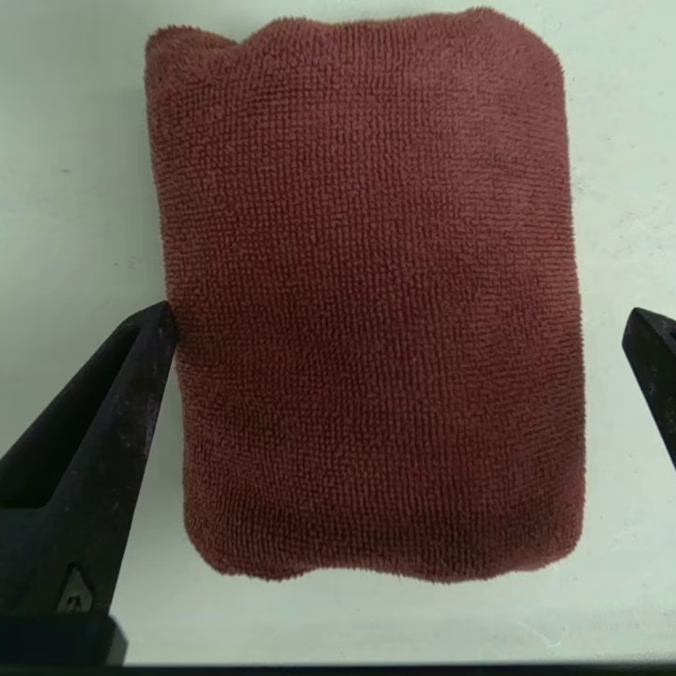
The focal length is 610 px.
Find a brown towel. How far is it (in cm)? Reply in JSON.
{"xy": [362, 144], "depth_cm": 10.9}
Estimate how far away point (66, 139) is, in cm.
15.8
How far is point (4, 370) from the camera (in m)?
0.16
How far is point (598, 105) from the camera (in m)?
0.16
